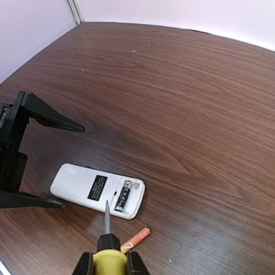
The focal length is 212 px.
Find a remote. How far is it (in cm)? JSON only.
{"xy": [97, 189], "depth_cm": 28.2}
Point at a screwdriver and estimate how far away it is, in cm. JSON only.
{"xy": [108, 258], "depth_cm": 8.2}
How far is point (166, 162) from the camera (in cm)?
29.8
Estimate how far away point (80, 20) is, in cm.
78.0
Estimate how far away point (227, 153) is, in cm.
27.8
